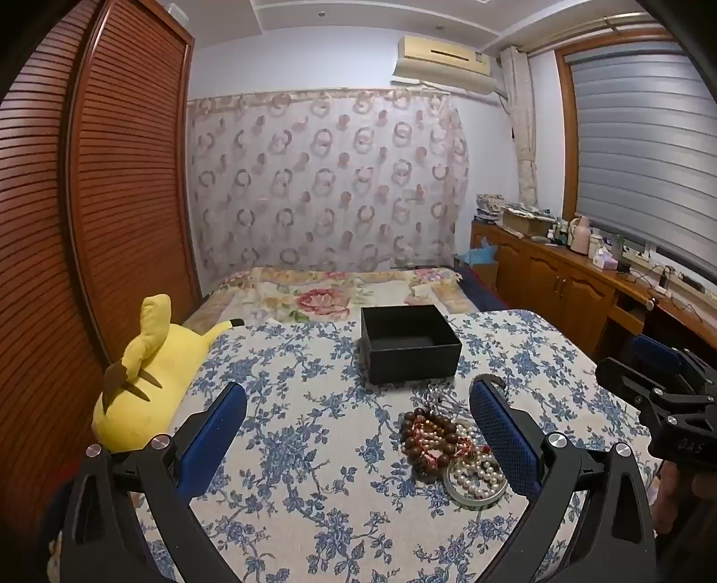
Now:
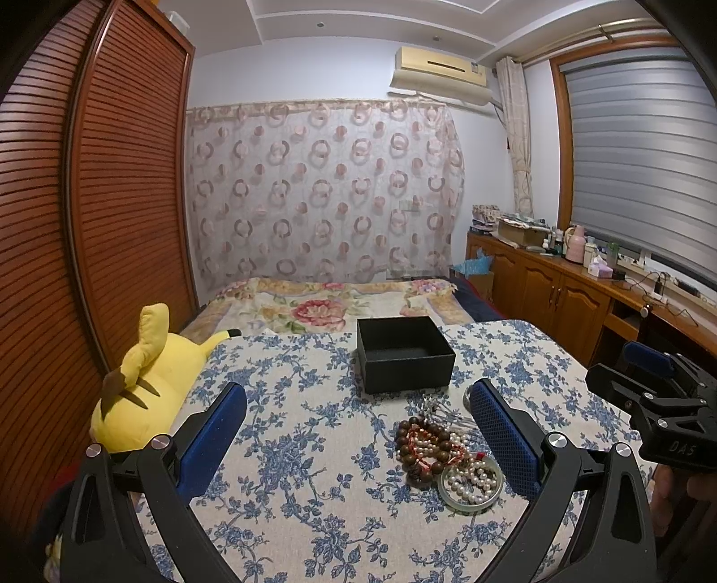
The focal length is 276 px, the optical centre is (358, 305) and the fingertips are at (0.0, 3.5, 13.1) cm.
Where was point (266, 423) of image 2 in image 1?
[269, 414]
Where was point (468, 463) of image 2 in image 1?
[475, 456]
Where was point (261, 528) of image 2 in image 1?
[263, 523]
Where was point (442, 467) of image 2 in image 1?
[448, 460]
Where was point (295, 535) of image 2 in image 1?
[297, 530]
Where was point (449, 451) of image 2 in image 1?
[455, 444]
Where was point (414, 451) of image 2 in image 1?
[419, 444]
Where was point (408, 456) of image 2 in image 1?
[414, 448]
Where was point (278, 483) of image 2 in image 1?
[280, 476]
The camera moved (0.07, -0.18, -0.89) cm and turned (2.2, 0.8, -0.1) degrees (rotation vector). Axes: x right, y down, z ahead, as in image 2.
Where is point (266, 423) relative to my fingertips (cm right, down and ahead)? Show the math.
Match in image 1: (269, 414)
Lens distortion: too large to triangulate
Estimated depth ~ 31.4 cm
Right of the camera ~ -11.6 cm
Down from the camera ~ 15.0 cm
Offset = (right, down, depth) - fingertips = (-11.6, 15.0, 31.4) - (0.0, 3.5, 13.1) = (-11.6, 11.5, 18.3) cm
Between the fingers? no
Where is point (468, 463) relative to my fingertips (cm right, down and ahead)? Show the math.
Match in image 1: (475, 456)
Lens distortion: too large to triangulate
Estimated depth ~ 24.2 cm
Right of the camera ~ 11.8 cm
Down from the camera ~ 16.9 cm
Offset = (right, down, depth) - fingertips = (11.8, 16.9, 24.2) - (0.0, 3.5, 13.1) = (11.8, 13.4, 11.1) cm
Between the fingers? no
